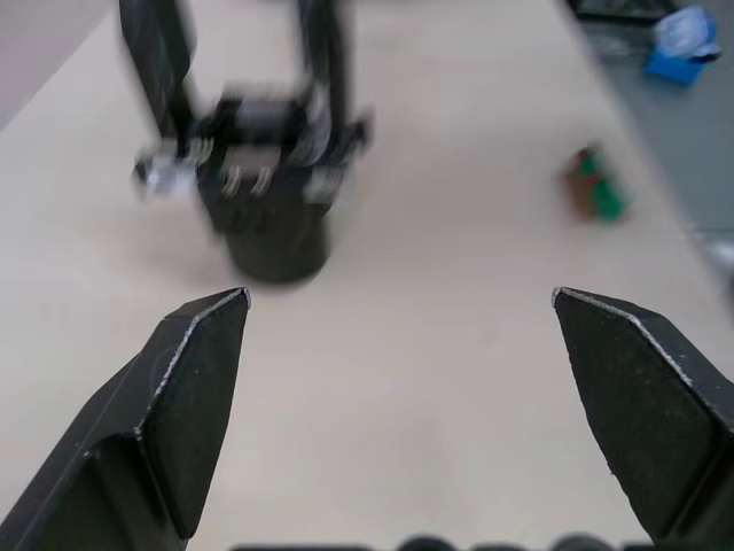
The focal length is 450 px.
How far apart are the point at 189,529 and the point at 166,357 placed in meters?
0.027

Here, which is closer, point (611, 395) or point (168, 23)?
point (611, 395)

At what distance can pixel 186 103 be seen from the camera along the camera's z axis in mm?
160

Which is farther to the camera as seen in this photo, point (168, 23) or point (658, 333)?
point (168, 23)

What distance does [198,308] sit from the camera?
0.082 metres

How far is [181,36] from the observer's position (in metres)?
0.147

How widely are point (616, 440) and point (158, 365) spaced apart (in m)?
0.078

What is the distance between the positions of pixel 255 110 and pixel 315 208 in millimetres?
42

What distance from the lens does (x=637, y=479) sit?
7.4 centimetres

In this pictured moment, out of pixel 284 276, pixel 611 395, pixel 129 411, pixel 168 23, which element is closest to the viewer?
pixel 129 411

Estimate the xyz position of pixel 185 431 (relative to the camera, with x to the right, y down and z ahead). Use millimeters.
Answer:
(-27, 24, 68)

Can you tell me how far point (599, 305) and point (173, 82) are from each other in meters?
0.145

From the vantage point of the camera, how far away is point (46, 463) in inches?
2.19

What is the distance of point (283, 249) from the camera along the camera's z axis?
0.619ft

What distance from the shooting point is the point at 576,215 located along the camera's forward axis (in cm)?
24.7

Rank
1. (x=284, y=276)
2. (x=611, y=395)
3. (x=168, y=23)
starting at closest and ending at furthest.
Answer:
(x=611, y=395) → (x=168, y=23) → (x=284, y=276)

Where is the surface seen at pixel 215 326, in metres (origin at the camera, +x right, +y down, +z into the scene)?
(-0.027, 0.010, 0.081)

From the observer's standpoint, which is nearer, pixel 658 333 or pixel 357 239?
pixel 658 333

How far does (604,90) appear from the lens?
0.332 m

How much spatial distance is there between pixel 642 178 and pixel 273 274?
223mm

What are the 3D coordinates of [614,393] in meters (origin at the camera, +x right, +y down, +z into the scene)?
(0.045, 0.022, 0.080)

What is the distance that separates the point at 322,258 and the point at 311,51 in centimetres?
9.5

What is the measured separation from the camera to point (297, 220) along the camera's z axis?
17.8 cm
